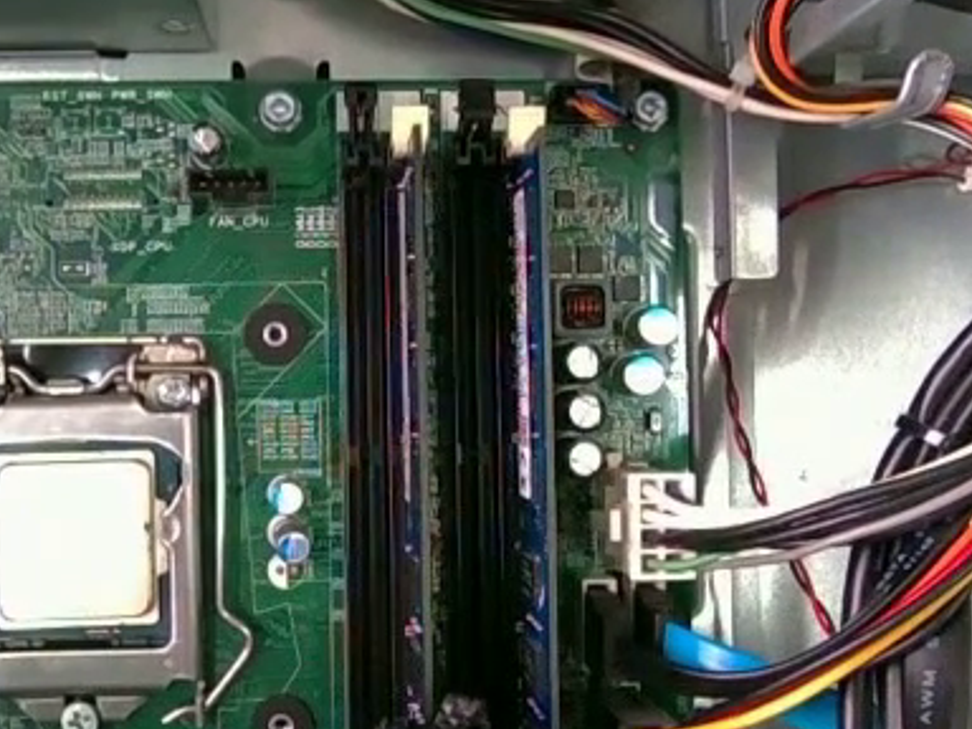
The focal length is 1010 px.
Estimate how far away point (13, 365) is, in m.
0.189
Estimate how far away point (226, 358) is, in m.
0.193
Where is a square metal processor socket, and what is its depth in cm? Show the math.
Pixel: (69, 560)
Edges: (73, 451), (73, 626)
Apparent size = 626 - 451 = 175 px
Physical size ≈ 3.2 cm
Distance = focal length × physical size / apparent size = 1010 × 3.2 / 175 = 18.5 cm
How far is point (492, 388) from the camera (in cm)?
18.6
